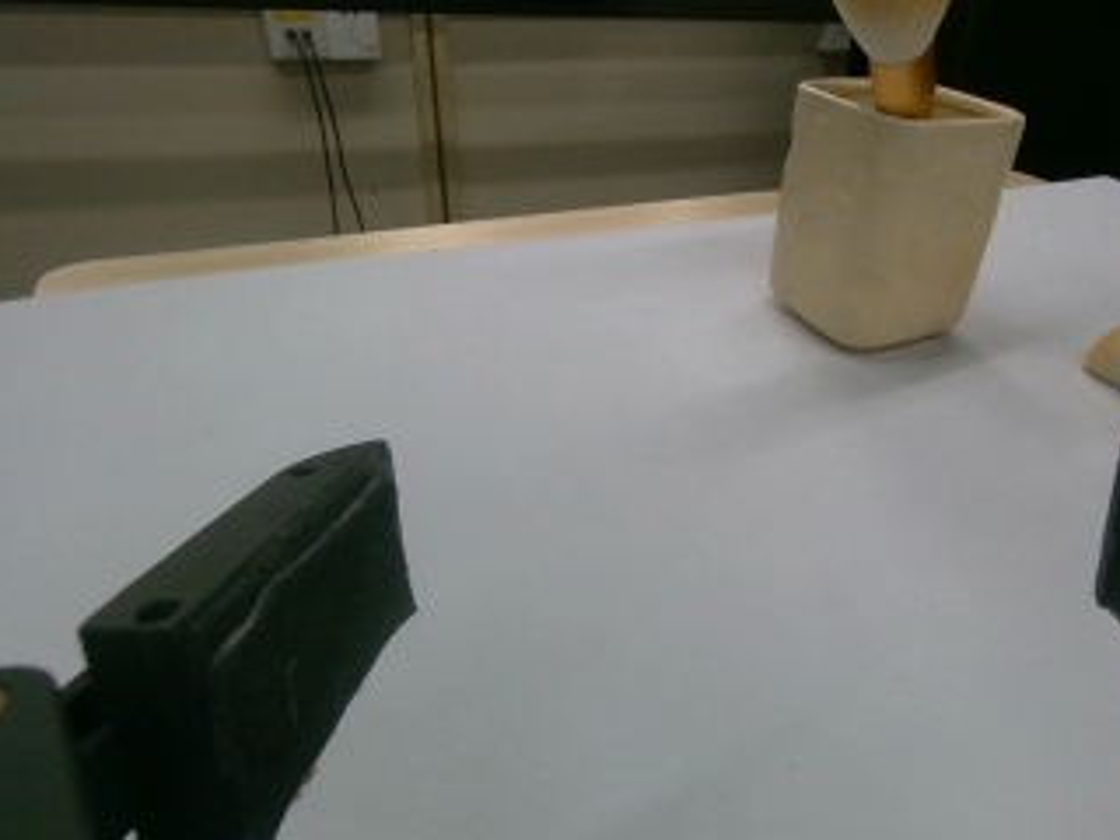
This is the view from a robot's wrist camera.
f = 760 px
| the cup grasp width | 9.7 cm |
